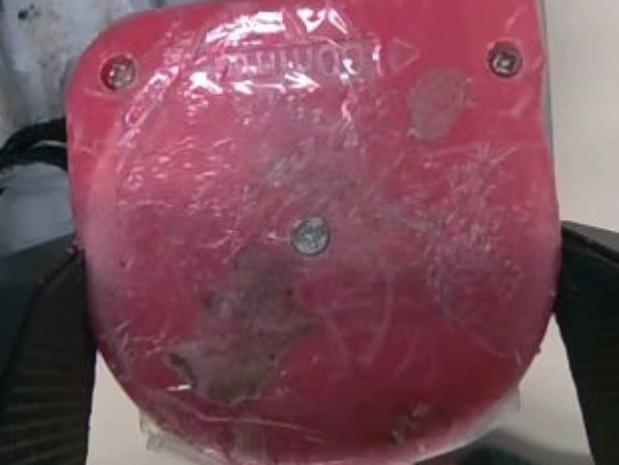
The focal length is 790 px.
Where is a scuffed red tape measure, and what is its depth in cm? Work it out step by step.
Pixel: (315, 207)
Edges: (86, 255), (556, 207)
Size in pixels = √((556 − 86)² + (255 − 207)²) = 472 px
True size ≈ 5.5 cm
Depth = focal length × true size / size in pixels = 790 × 5.5 / 472 = 9.2 cm
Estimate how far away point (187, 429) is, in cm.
9.0
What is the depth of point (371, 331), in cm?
9.0
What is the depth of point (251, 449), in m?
0.090
